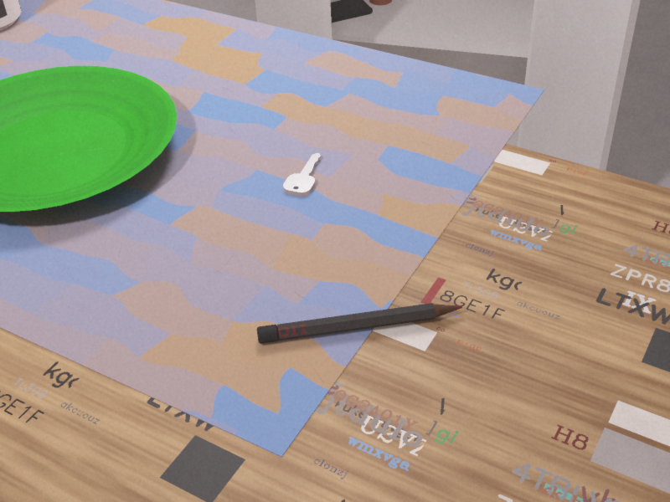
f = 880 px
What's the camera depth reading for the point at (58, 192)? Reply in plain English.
The distance from the camera to the point at (58, 192) is 61.8 cm.

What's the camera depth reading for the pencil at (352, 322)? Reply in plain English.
The distance from the camera to the pencil at (352, 322) is 51.0 cm.

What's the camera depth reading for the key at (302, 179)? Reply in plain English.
The distance from the camera to the key at (302, 179) is 62.4 cm.

